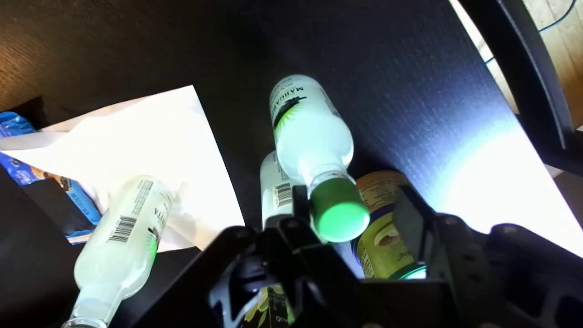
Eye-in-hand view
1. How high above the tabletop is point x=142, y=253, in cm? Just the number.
9.2
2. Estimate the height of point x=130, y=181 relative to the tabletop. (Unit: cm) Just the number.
1.6
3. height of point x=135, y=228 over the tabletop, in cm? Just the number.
7.7
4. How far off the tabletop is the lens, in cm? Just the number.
27.8
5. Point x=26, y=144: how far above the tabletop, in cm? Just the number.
4.3
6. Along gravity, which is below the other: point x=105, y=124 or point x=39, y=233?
point x=39, y=233
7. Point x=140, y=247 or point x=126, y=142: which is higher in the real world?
point x=140, y=247
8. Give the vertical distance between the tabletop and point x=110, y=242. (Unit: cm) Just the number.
9.5
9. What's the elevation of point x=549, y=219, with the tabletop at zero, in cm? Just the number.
0.0
